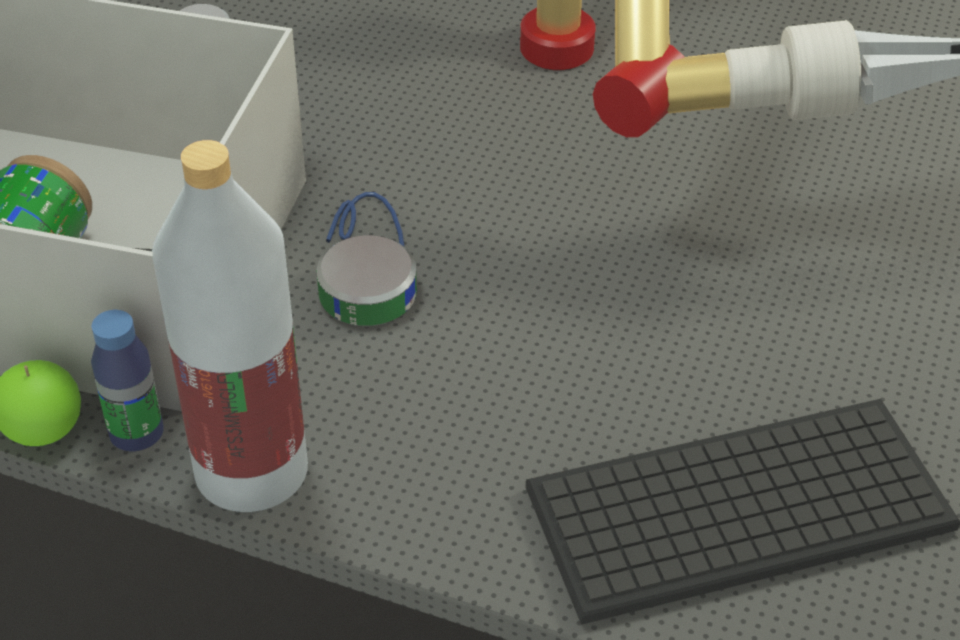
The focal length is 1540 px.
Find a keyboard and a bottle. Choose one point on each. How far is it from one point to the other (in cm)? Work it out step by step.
Keyboard: at (736, 509), depth ≈ 115.5 cm
Bottle: at (125, 383), depth ≈ 115.4 cm
Offset in the image plane ≈ 46.9 cm
Depth offset = 115.5 - 115.4 = 0.1 cm
Total distance = sqrt(offset in the image plane^2 + depth offset^2) = sqrt(46.9^2 + 0.1^2) = 46.9 cm
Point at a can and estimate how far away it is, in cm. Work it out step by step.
Pixel: (367, 280)
Edge pixels: (317, 280), (416, 280)
Apparent span = 416 - 317 = 99 px
True span ≈ 8.4 cm
Depth = focal length * true span / apparent span = 1540 * 8.4 / 99 = 130.7 cm
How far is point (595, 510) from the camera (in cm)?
115.4
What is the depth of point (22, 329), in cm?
121.6
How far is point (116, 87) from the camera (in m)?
1.415
